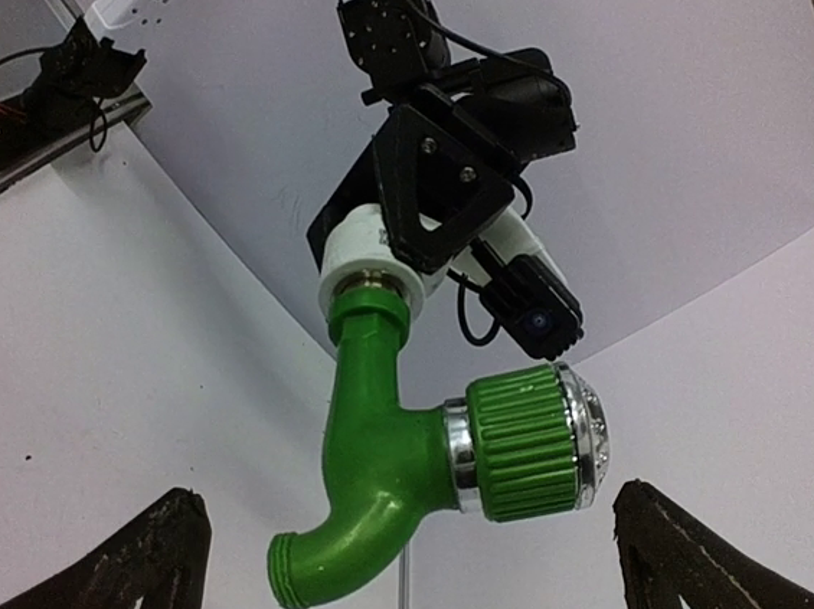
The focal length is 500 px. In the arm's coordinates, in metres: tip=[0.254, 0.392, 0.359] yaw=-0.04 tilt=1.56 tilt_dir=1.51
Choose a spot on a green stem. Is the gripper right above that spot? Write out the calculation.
Green stem: pixel (385, 451)
Spot straight below the gripper: (343, 543)
Error right in the picture ≈ -0.002 m
Error up in the picture ≈ 0.021 m
Picture right, in the arm's axes = (cos(yaw), sin(yaw)) = (cos(-0.04), sin(-0.04)) = (0.999, -0.040)
Picture up, in the arm's axes = (-sin(yaw), cos(yaw)) = (0.040, 0.999)
Move = error right × picture right + error up × picture up = -0.002 × (0.999, -0.040) + 0.021 × (0.040, 0.999) = (-0.001, 0.021) m
Goal = tip + move = (0.254, 0.392) + (-0.001, 0.021) = (0.253, 0.413) m
Length of the move = √((-0.001)² + 0.021²) = 0.021 m
Lined up (within 0.02 m)? 0.021 ≥ 0.02, so no
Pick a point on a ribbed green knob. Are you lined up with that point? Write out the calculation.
Ribbed green knob: pixel (520, 425)
Spot straight below the gripper: (343, 543)
Error right in the picture ≈ 0.004 m
Error up in the picture ≈ 0.018 m
Picture right, in the arm's axes = (cos(yaw), sin(yaw)) = (cos(-0.04), sin(-0.04)) = (0.999, -0.040)
Picture up, in the arm's axes = (-sin(yaw), cos(yaw)) = (0.040, 0.999)
Move = error right × picture right + error up × picture up = 0.004 × (0.999, -0.040) + 0.018 × (0.040, 0.999) = (0.005, 0.018) m
Goal = tip + move = (0.254, 0.392) + (0.005, 0.018) = (0.259, 0.410) m
Length of the move = √(0.005² + 0.018²) = 0.019 m
Lined up (within 0.02 m)? 0.019 < 0.02, so yes
